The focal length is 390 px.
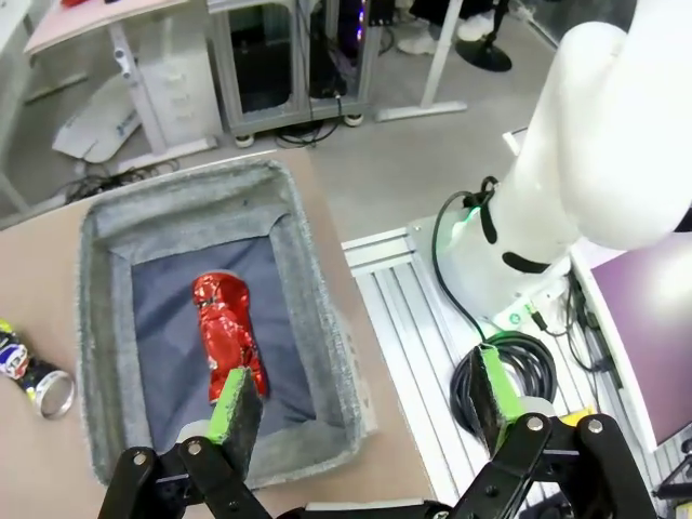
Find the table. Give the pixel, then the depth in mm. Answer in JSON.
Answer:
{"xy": [32, 271], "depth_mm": 377}

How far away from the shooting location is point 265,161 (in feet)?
1.22

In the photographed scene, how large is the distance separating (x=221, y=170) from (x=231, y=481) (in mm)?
334

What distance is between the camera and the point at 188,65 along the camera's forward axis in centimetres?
122.7

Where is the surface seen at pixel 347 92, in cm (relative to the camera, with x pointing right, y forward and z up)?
(0.7, 154.8, 73.0)

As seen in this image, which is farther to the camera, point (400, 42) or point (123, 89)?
point (400, 42)

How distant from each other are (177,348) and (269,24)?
143.1 centimetres

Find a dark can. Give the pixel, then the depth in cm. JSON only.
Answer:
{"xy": [32, 373], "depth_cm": 28.4}

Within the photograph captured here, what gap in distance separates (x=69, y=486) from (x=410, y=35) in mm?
2423

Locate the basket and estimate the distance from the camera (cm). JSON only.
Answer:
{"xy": [104, 325], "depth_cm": 33.8}

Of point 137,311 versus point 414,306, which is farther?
point 414,306

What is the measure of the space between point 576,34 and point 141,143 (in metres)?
1.75

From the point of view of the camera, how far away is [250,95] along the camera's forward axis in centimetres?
136.8

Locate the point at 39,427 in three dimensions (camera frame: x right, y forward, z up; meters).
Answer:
(-0.329, 0.301, -0.174)

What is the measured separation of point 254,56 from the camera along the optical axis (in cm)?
128.9

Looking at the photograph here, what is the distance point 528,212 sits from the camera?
363mm

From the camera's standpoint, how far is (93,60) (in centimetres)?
185.9

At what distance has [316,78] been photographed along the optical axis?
146.7 cm

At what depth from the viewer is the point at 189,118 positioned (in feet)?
4.66

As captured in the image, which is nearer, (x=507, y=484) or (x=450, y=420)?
(x=507, y=484)
